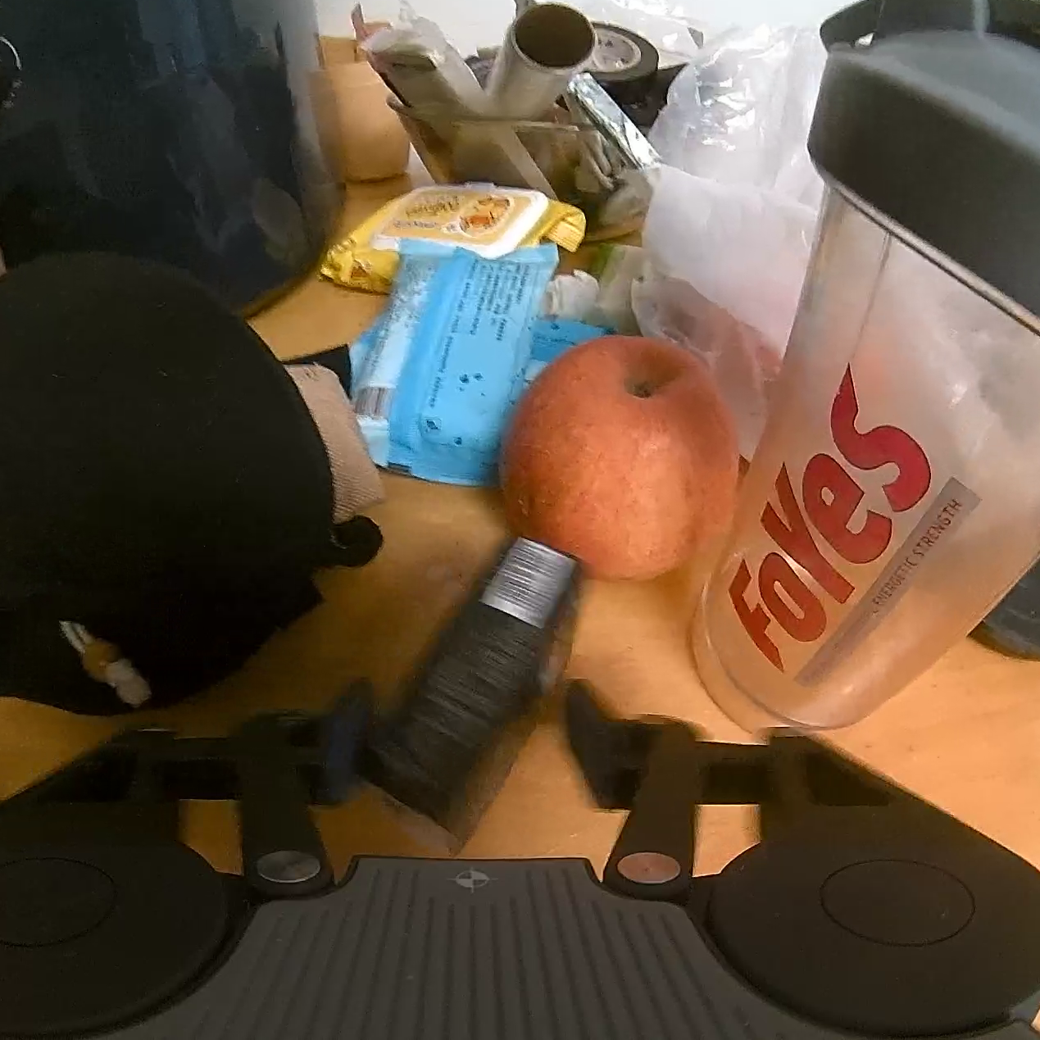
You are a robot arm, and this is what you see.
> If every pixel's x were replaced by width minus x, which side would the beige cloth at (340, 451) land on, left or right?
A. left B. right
B
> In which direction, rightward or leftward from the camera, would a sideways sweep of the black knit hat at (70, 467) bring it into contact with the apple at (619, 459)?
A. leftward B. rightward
B
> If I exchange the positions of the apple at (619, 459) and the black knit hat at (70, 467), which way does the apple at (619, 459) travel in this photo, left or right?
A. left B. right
A
